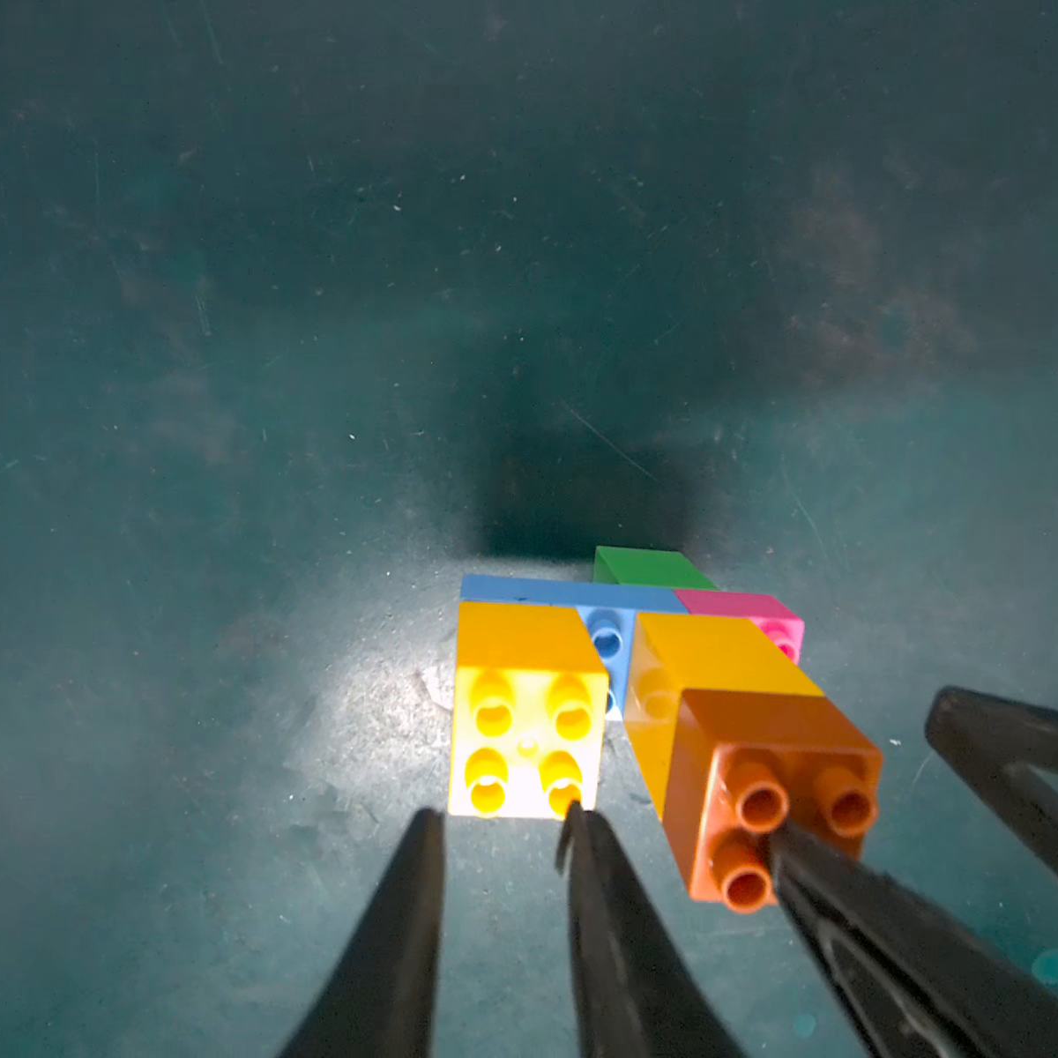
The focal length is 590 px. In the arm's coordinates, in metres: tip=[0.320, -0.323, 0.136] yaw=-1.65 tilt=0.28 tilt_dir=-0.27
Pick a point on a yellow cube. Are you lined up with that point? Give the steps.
Yellow cube: pixel (525, 733)
Spot straight below the gripper: (501, 749)
Offset right in the picture ≈ 0.005 m
Offset up in the picture ≈ 0.002 m
Picture right, in the arm's axes = (cos(yaw), sin(yaw)) = (cos(-1.65), sin(-1.65)) = (-0.079, -0.997)
Picture up, in the arm's axes = (-sin(yaw), cos(yaw)) = (0.997, -0.079)
Move = offset right × picture right + offset up × picture up = 0.005 × (-0.079, -0.997) + 0.002 × (0.997, -0.079) = (0.002, -0.005) m
New position = tip + move = (0.320, -0.323) + (0.002, -0.005) = (0.322, -0.328) m
Length of the move = √(0.002² + (-0.005)²) = 0.005 m
Lined up (within 0.02 m)? 0.005 < 0.02, so yes
